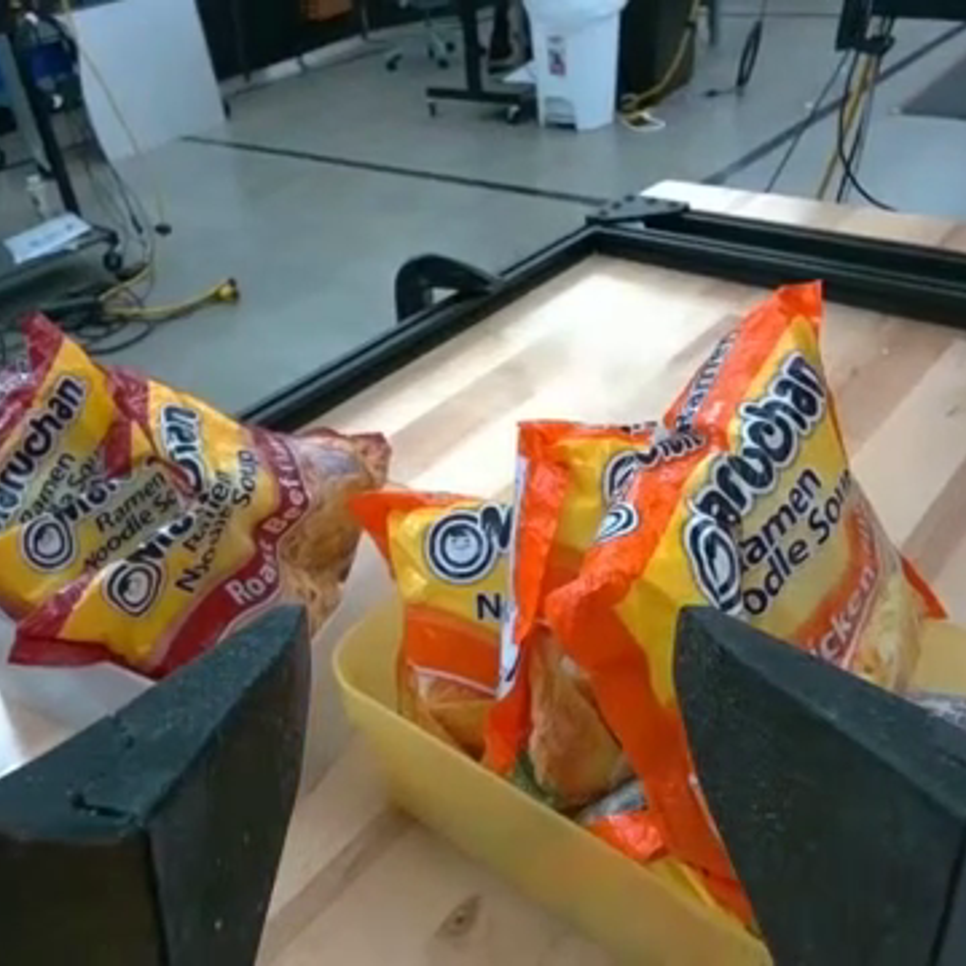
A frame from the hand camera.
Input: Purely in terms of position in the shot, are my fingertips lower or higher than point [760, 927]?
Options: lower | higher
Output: higher
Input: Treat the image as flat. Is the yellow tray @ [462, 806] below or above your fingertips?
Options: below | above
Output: below
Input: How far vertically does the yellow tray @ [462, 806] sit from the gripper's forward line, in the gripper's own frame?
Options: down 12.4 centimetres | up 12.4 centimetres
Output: down 12.4 centimetres
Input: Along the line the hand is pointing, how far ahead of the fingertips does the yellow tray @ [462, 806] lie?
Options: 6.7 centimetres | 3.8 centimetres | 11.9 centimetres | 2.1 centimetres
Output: 11.9 centimetres
